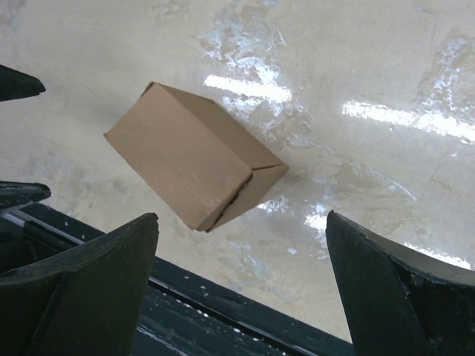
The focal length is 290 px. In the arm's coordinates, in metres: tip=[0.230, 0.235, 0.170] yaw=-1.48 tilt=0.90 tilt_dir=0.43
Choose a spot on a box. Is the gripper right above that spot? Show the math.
Box: pixel (195, 156)
Where the gripper would land: (302, 194)
Offset right in the picture ≈ -0.054 m
Offset up in the picture ≈ 0.034 m
Picture right, in the arm's axes = (cos(yaw), sin(yaw)) = (cos(-1.48), sin(-1.48)) = (0.091, -0.996)
Picture up, in the arm's axes = (-sin(yaw), cos(yaw)) = (0.996, 0.091)
Move = offset right × picture right + offset up × picture up = -0.054 × (0.091, -0.996) + 0.034 × (0.996, 0.091) = (0.029, 0.057) m
New position = tip + move = (0.230, 0.235) + (0.029, 0.057) = (0.259, 0.292) m
Distance to move = √(0.029² + 0.057²) = 0.064 m
Lined up (within 0.02 m)? 0.064 ≥ 0.02, so no
